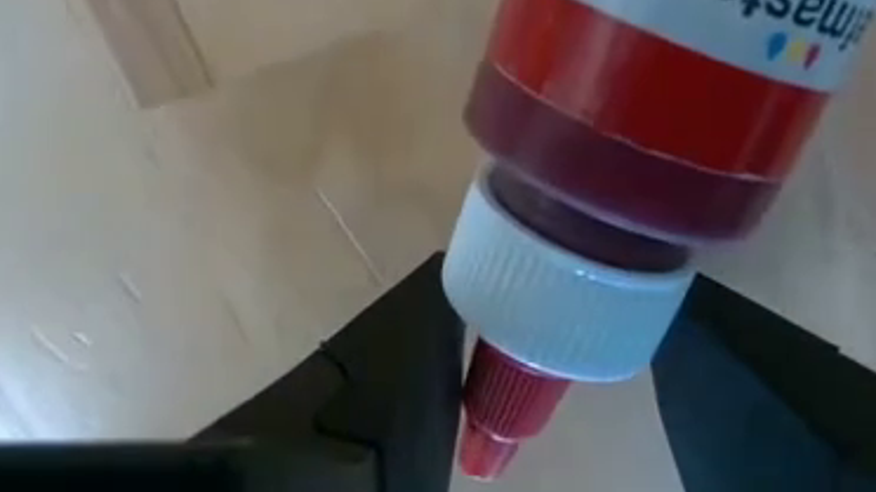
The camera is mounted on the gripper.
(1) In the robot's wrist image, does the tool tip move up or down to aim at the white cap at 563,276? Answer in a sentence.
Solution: To face the white cap at 563,276 head-on, the arm should shift in its camera frame up.
